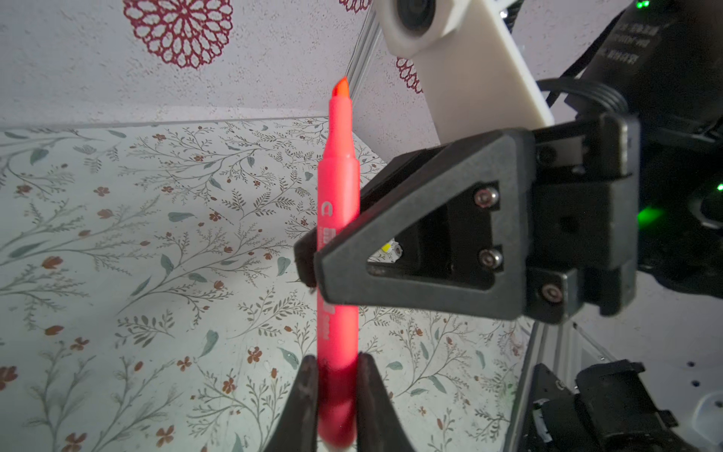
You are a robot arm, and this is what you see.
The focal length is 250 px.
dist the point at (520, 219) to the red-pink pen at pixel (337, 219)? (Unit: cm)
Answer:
6.6 cm
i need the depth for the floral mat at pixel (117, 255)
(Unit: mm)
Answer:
300 mm
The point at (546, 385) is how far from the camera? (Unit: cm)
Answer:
41.2 cm
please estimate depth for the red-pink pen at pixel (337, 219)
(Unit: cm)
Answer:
8.6 cm
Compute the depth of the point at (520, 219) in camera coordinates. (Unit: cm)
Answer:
9.0 cm
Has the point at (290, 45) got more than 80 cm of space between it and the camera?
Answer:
no
